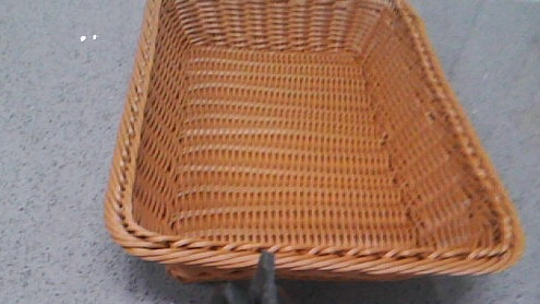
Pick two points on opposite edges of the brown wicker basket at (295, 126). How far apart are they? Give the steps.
Actual size: about 24.4 cm
Edges: (120, 127), (471, 127)
Size in pixels = 471 - 120 = 351 px
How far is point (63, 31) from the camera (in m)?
0.54
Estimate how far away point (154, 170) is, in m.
0.36
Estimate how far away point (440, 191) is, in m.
0.38
